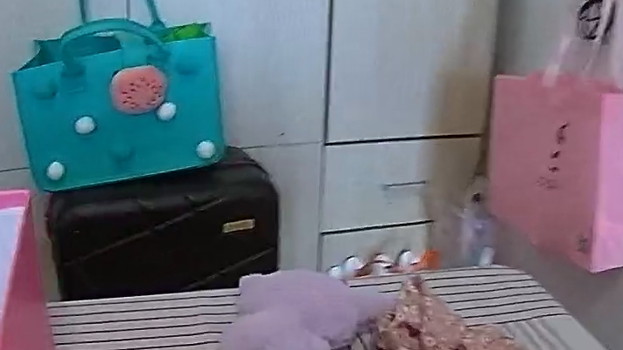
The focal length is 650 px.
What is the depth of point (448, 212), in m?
1.344
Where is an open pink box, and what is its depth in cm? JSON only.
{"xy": [10, 332], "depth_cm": 23.5}
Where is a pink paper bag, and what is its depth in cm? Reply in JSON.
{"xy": [567, 175], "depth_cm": 93.9}
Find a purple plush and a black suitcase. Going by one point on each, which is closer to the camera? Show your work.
Purple plush: pixel (297, 323), depth ≈ 37.9 cm
Black suitcase: pixel (166, 227), depth ≈ 94.9 cm
Depths: 37.9 < 94.9
Answer: purple plush
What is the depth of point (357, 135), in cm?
124.3
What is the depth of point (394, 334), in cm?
38.3
